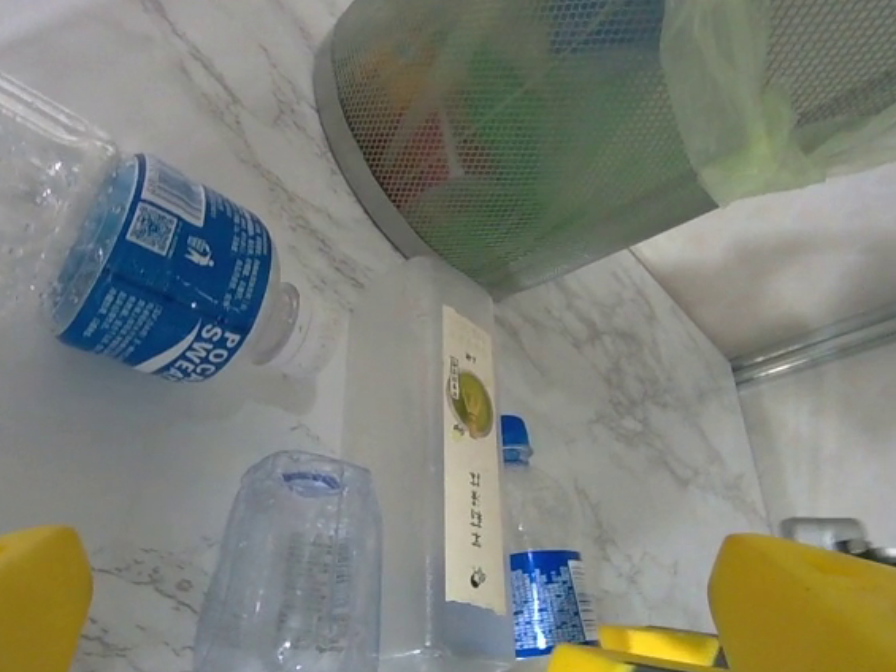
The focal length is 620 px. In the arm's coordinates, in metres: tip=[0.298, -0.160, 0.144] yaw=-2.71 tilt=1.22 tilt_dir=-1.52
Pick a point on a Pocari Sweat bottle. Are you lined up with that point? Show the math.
Pocari Sweat bottle: pixel (19, 206)
Spot straight below the gripper: (65, 637)
Gap right in the picture ≈ -0.053 m
Gap up in the picture ≈ 0.131 m
Picture right, in the arm's axes = (cos(yaw), sin(yaw)) = (cos(-2.71), sin(-2.71)) = (-0.908, -0.418)
Picture up, in the arm's axes = (-sin(yaw), cos(yaw)) = (0.418, -0.908)
Move = gap right · picture right + gap up · picture up = -0.053 · (-0.908, -0.418) + 0.131 · (0.418, -0.908) = (0.103, -0.097) m
Target = tip + move = (0.298, -0.160) + (0.103, -0.097) = (0.401, -0.257) m
Length of the move = √(0.103² + (-0.097)²) = 0.141 m
Lined up (within 0.02 m)? 0.141 ≥ 0.02, so no
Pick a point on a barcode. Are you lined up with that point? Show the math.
Barcode: pixel (170, 190)
Spot straight below the gripper: (65, 637)
Gap right in the picture ≈ -0.026 m (as if seen from straight overhead; perspective puts the point's pixel right of the landing spot)
Gap up in the picture ≈ 0.111 m
Picture right, in the arm's axes = (cos(yaw), sin(yaw)) = (cos(-2.71), sin(-2.71)) = (-0.908, -0.418)
Picture up, in the arm's axes = (-sin(yaw), cos(yaw)) = (0.418, -0.908)
Move = gap right · picture right + gap up · picture up = -0.026 · (-0.908, -0.418) + 0.111 · (0.418, -0.908) = (0.070, -0.090) m
Target = tip + move = (0.298, -0.160) + (0.070, -0.090) = (0.368, -0.250) m
Length of the move = √(0.070² + (-0.090)²) = 0.114 m
Lined up (within 0.02 m)? 0.114 ≥ 0.02, so no
